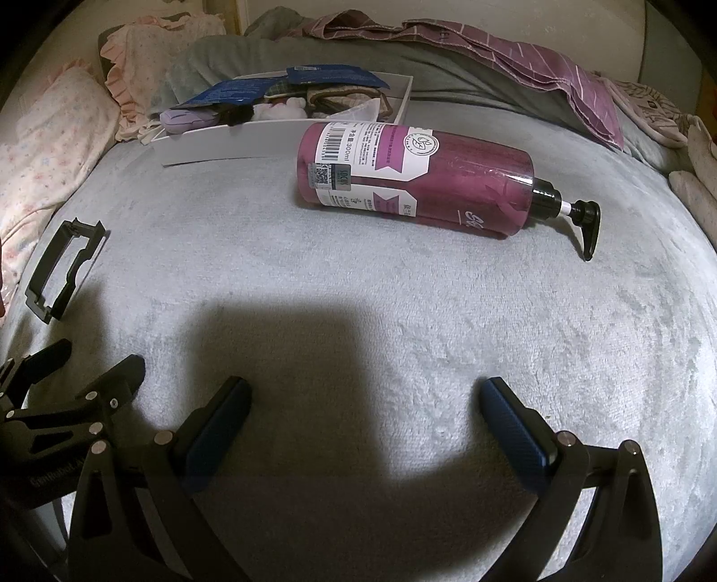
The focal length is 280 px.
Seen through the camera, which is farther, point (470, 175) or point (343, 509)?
point (470, 175)

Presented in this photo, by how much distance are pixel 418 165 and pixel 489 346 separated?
0.306 feet

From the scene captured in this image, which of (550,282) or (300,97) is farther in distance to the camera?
(300,97)

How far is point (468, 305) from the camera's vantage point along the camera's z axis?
0.400 ft

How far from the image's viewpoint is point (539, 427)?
0.213ft

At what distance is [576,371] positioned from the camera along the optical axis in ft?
0.322

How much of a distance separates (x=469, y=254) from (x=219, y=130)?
0.229 metres

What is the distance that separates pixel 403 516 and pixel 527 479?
0.145 feet

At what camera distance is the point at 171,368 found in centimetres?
10.6

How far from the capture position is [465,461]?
8.4 centimetres

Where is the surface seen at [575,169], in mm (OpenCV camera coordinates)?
(240, -149, 217)

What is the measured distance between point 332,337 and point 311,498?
0.067 meters

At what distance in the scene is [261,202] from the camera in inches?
6.75

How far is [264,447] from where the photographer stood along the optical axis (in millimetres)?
89

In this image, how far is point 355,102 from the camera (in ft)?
0.609

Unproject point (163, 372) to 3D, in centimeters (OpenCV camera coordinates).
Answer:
(-9.8, 3.5, 10.5)

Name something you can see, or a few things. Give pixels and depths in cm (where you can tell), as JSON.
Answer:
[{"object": "purple pump bottle", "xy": [416, 175], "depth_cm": 12.7}, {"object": "white box", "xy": [287, 139], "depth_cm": 19.0}, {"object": "lilac pouch", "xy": [191, 119], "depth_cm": 17.9}, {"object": "striped purple cloth", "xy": [515, 53]}]
